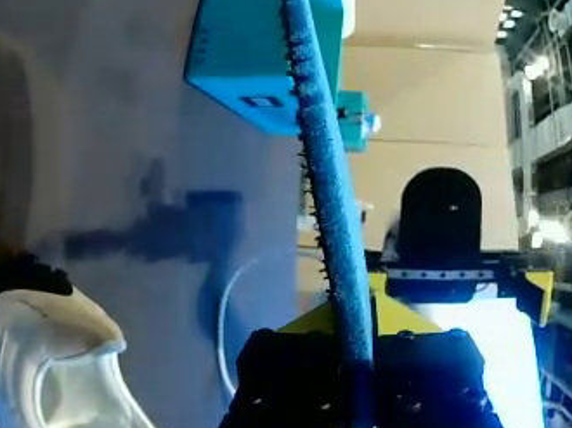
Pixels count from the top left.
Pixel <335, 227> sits 78 millimeters from the camera.
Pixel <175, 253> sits 456 millimeters from the camera.
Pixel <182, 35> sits 402 millimeters from the camera.
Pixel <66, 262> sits 275 millimeters from the camera.
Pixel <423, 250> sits 278 millimeters from the camera.
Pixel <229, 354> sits 625 millimeters from the camera.
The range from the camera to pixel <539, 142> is 5594 millimeters.
